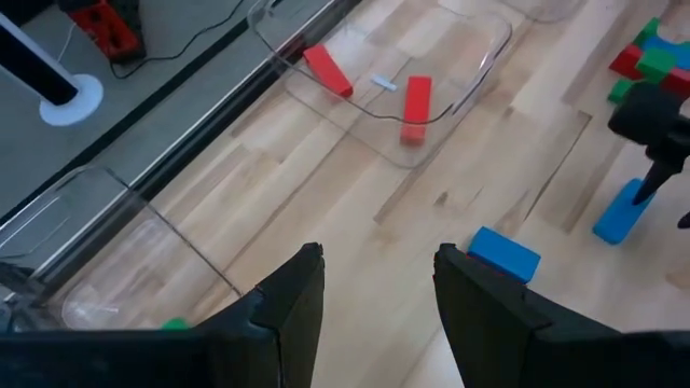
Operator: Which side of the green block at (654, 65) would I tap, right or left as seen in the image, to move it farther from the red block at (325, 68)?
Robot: Left.
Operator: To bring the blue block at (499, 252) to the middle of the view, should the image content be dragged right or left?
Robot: Left.
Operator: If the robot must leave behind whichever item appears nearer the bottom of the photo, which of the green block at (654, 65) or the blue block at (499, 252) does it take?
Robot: The green block.
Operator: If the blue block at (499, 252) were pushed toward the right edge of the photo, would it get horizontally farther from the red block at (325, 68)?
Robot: Yes.
